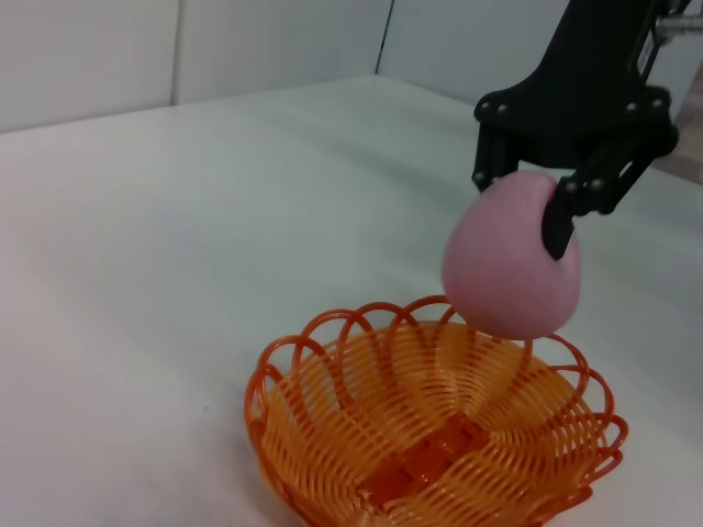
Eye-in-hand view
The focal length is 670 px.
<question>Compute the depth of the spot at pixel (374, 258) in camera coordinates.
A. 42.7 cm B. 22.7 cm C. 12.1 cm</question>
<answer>A</answer>
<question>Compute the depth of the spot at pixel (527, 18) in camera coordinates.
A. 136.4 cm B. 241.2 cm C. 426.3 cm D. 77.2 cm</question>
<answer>D</answer>
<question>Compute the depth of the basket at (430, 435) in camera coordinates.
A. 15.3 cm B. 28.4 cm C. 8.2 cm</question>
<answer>B</answer>
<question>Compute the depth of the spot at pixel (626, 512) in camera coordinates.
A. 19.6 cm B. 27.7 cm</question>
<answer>B</answer>
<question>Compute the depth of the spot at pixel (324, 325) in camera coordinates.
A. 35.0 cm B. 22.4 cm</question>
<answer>A</answer>
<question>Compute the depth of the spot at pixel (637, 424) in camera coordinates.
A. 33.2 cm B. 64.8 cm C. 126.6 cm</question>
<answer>A</answer>
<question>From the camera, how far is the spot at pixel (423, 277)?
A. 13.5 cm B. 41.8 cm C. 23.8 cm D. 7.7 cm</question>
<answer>B</answer>
